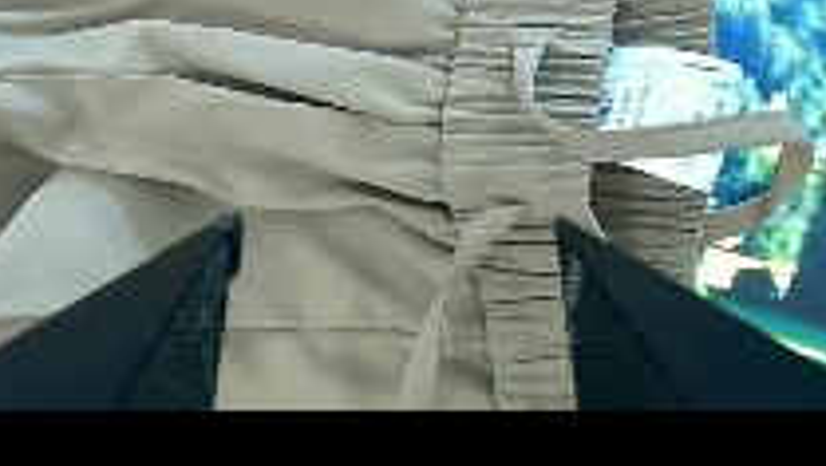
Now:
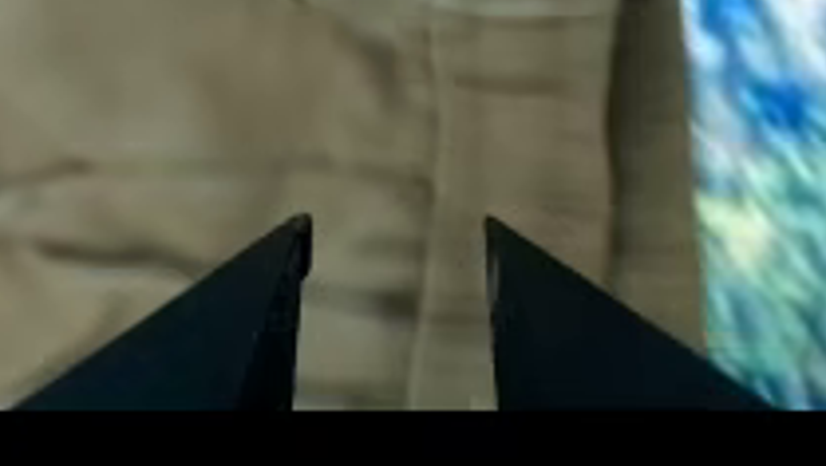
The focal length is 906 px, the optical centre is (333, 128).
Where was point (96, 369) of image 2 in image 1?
on the gripper
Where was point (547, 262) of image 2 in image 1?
on the gripper
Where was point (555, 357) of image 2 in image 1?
on the gripper
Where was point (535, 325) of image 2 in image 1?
on the gripper
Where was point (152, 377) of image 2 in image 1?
on the gripper
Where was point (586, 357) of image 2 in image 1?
on the gripper
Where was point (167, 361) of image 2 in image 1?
on the gripper
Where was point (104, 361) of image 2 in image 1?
on the gripper
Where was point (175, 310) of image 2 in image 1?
on the gripper
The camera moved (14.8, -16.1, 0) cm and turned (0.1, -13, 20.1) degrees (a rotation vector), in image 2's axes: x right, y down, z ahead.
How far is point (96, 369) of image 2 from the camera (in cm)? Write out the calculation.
Same point in image 1: it moves with the camera, so can't triangulate
Estimated depth ≈ 11.1 cm
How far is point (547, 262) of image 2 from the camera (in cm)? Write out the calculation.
Same point in image 1: it moves with the camera, so can't triangulate
Estimated depth ≈ 15.1 cm
